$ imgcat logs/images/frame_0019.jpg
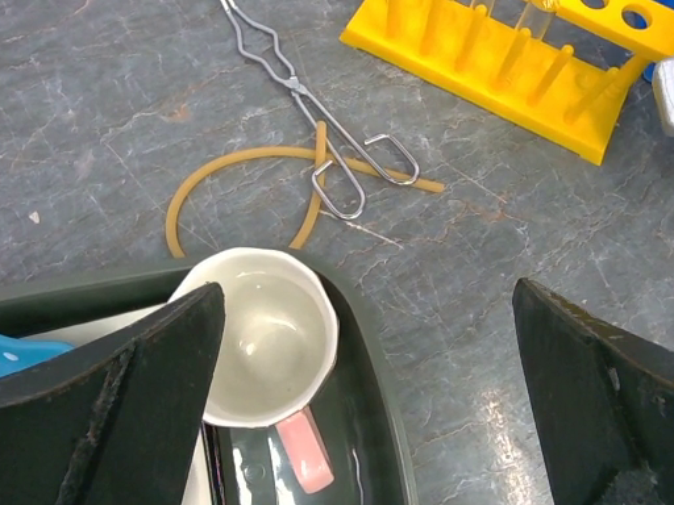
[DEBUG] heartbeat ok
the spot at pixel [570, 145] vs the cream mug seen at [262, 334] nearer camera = cream mug seen at [262, 334]
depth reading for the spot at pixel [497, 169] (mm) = 394
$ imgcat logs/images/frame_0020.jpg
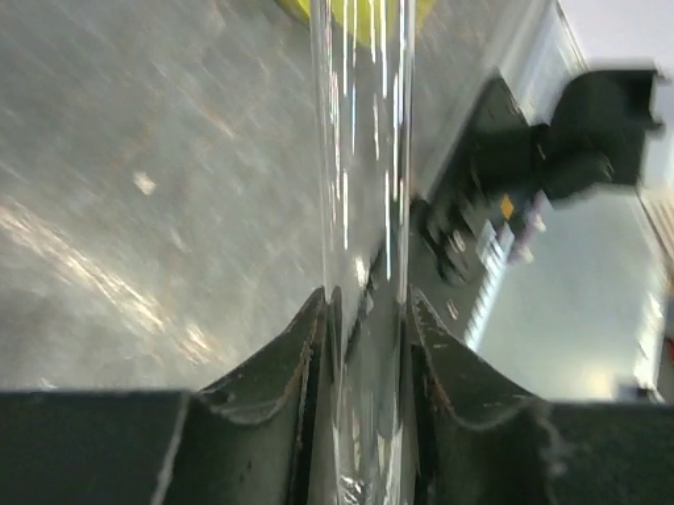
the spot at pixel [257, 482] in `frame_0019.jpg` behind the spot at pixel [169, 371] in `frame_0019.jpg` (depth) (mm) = 215
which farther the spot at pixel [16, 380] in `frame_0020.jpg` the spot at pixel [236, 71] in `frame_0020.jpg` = spot at pixel [236, 71] in `frame_0020.jpg`
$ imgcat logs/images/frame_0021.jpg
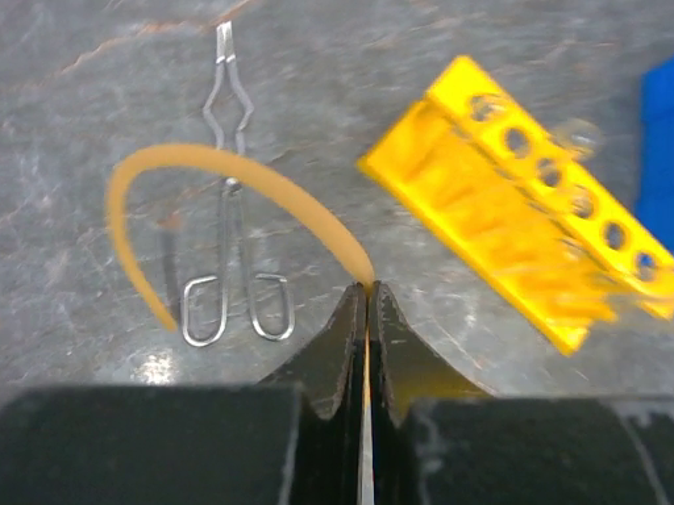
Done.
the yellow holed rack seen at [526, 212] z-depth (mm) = 358
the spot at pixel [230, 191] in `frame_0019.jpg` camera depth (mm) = 387
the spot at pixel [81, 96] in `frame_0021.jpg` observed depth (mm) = 376
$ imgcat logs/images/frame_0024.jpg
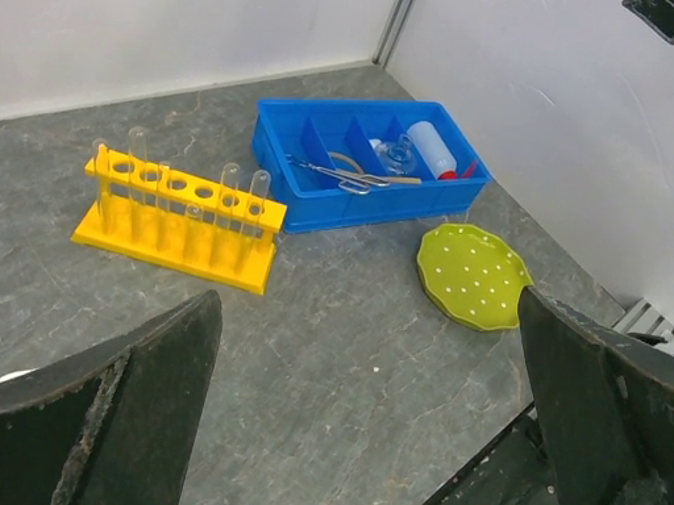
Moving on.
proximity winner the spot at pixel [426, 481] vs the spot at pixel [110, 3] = spot at pixel [426, 481]
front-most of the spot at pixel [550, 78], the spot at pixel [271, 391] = spot at pixel [271, 391]
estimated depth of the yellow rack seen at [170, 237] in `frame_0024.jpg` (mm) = 661
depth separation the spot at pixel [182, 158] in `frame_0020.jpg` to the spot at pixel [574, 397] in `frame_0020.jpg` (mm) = 302
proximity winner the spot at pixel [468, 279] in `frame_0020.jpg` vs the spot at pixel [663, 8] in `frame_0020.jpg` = spot at pixel [468, 279] in `frame_0020.jpg`
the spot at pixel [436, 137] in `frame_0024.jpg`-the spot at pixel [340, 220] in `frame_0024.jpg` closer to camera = spot at pixel [340, 220] in `frame_0024.jpg`
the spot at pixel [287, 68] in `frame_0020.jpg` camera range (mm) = 316
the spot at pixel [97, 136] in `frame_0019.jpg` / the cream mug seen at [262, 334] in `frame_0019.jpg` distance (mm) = 244
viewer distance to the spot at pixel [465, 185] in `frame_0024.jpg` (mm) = 804
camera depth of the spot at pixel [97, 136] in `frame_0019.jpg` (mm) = 399
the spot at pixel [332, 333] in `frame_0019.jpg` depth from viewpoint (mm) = 243
